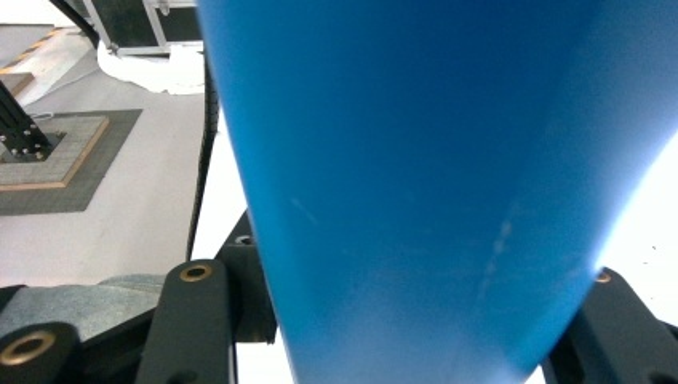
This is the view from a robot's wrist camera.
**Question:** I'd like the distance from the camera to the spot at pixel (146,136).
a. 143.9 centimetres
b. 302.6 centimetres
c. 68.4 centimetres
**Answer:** a

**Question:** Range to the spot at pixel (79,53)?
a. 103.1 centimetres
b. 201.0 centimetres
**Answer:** b

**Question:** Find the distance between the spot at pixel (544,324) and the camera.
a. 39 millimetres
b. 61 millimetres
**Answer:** b

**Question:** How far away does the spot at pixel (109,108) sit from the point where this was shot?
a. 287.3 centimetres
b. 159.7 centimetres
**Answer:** b

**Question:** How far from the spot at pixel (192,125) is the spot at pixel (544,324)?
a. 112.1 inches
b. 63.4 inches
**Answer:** b

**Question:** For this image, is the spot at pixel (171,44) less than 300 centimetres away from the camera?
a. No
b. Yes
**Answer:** b

